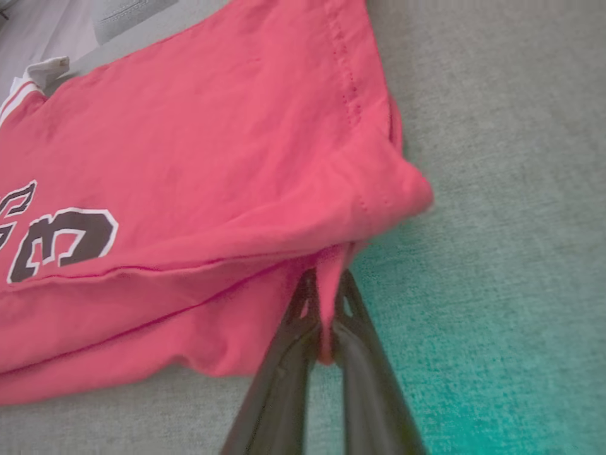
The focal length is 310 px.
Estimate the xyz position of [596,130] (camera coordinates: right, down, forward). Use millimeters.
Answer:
(107, -36, 106)

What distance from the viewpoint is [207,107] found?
174 mm

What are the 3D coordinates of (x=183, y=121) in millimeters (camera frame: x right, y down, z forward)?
(-65, -57, 177)

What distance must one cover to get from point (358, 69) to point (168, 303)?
0.13m

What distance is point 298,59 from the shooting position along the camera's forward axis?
156mm

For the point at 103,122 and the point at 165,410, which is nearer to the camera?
the point at 165,410

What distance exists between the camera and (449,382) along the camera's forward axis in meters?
0.09

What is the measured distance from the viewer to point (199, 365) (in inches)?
4.34

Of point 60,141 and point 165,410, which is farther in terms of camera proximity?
point 60,141

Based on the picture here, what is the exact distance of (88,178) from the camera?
18.6 cm

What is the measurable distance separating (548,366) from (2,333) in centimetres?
22.4

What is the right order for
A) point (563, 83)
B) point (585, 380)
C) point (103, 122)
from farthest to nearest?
point (103, 122)
point (563, 83)
point (585, 380)

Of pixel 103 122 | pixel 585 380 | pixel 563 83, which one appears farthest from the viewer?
pixel 103 122

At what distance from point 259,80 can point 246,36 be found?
4.2 centimetres

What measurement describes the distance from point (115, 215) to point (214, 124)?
68mm

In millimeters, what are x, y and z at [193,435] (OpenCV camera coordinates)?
(-41, 78, 112)

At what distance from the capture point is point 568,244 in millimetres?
95

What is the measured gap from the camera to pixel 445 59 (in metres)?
0.14

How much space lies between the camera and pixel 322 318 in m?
0.08

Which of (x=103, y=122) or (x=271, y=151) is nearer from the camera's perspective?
(x=271, y=151)

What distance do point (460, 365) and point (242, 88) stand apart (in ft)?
0.53

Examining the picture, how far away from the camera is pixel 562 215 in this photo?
99 mm

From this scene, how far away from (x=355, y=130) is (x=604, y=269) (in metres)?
0.10
